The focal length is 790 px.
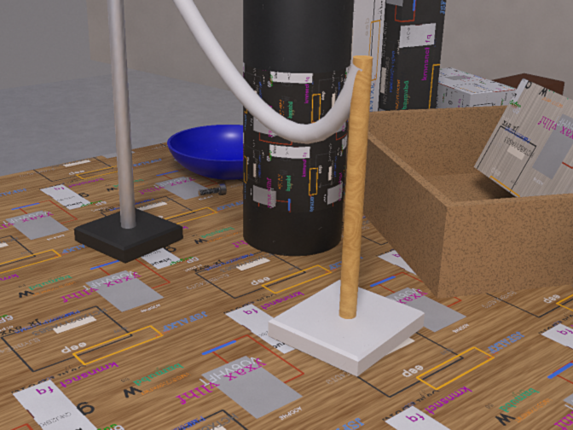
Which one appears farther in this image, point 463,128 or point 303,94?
point 463,128

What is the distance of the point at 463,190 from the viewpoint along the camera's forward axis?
81.3 cm

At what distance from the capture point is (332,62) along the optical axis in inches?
24.16

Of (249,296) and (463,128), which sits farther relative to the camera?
(463,128)

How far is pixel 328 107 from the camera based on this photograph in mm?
626

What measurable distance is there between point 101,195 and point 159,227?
13.3cm

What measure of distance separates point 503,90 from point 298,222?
38.2cm

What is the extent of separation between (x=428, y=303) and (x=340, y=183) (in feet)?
0.432

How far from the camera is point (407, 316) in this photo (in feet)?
1.793

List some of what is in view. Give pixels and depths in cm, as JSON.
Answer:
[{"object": "bolt", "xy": [214, 190], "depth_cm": 78.7}, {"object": "bowl", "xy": [210, 148], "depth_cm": 89.7}, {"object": "box", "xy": [566, 148], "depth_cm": 68.6}]

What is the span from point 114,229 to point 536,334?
0.349m

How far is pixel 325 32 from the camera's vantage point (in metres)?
0.600

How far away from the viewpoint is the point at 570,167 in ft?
2.211

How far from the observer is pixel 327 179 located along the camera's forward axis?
650 millimetres

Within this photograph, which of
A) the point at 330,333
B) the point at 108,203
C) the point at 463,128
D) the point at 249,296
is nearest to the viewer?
the point at 330,333

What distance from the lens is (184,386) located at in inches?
19.33

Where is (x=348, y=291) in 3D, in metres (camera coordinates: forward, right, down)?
(0.534, 0.042, 0.051)

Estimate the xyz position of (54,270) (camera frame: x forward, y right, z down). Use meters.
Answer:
(0.632, -0.185, 0.045)
